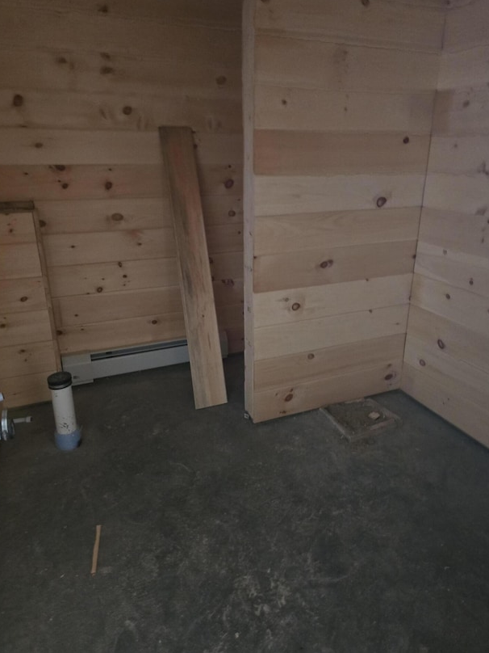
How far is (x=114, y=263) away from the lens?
2.43m

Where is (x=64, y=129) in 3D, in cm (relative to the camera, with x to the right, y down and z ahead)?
(-82, -90, 213)

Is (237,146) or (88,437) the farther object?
(237,146)

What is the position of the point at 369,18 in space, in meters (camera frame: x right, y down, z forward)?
(0.47, -1.15, 1.74)

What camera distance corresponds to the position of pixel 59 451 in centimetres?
199

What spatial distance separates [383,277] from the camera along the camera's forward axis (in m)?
2.16

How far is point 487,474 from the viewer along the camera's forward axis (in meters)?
1.84

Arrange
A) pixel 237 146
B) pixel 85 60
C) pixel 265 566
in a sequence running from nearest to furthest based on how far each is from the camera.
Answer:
1. pixel 265 566
2. pixel 85 60
3. pixel 237 146

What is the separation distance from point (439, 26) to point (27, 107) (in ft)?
5.78

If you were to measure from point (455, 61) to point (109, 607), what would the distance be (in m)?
2.28

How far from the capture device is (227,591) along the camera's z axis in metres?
1.37

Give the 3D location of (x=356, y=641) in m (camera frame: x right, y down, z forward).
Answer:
(0.30, 0.84, 1.24)

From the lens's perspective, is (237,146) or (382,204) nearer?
(382,204)

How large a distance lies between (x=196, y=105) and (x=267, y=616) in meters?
2.18

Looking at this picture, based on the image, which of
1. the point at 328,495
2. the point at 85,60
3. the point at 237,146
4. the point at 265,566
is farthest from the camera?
the point at 237,146

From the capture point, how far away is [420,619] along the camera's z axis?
4.25ft

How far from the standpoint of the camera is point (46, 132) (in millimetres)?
2112

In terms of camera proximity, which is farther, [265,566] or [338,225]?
[338,225]

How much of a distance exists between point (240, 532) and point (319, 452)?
54 centimetres

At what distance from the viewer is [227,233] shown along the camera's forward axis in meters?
2.62

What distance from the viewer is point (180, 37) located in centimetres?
218

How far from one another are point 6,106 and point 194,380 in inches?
57.7

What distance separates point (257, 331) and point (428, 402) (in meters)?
0.95
